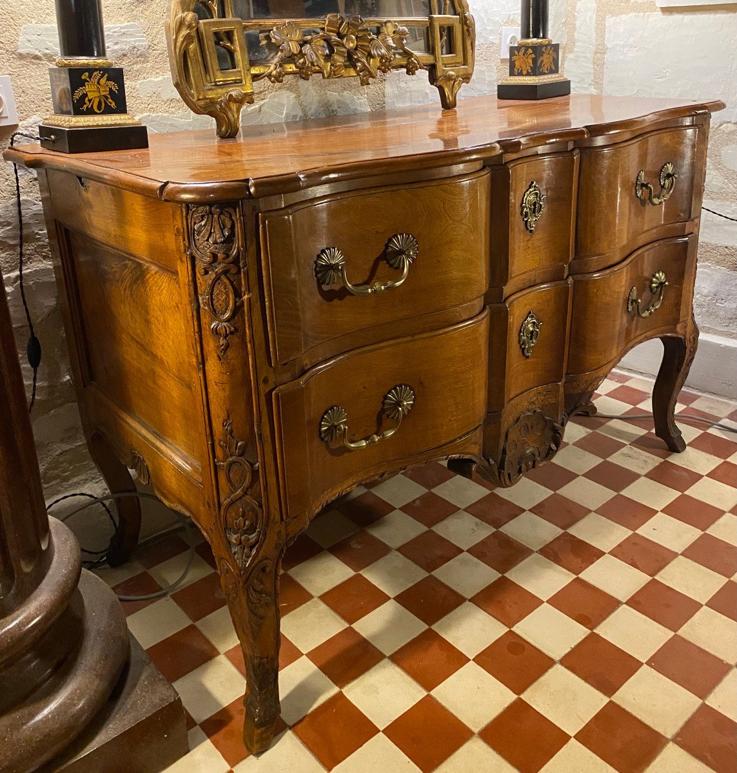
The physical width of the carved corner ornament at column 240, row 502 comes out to 0.06 m.
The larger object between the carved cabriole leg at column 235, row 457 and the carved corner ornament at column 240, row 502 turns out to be the carved cabriole leg.
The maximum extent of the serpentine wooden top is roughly 1.23 m.
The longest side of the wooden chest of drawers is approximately 1.11 m.
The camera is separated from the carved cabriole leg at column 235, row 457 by 1.83 m.
